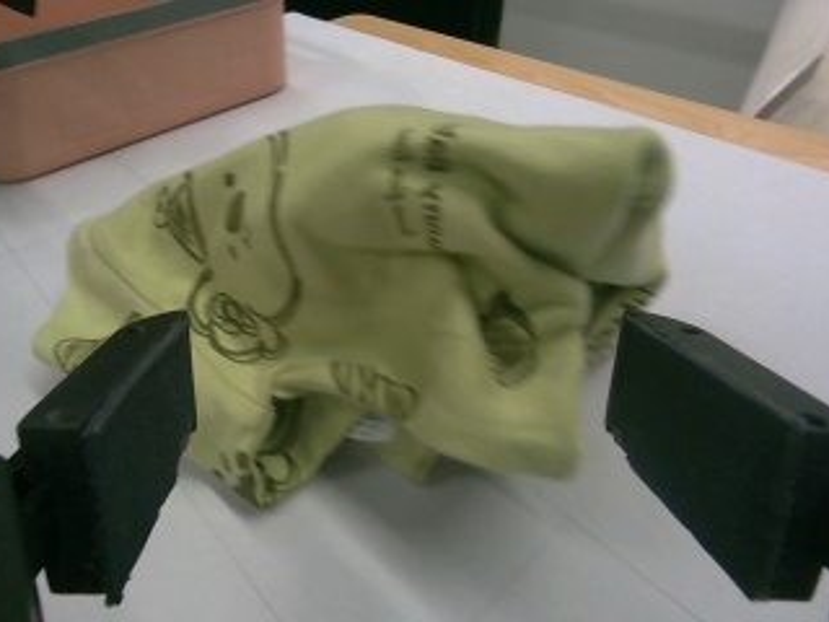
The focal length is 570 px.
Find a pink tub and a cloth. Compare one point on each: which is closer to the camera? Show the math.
Pink tub: at (97, 79), depth ≈ 37.0 cm
Cloth: at (384, 283), depth ≈ 16.0 cm
Compare the depths: 16.0 < 37.0
Answer: cloth
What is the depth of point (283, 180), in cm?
16.7
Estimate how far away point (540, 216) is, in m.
0.137
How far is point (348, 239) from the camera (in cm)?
15.8
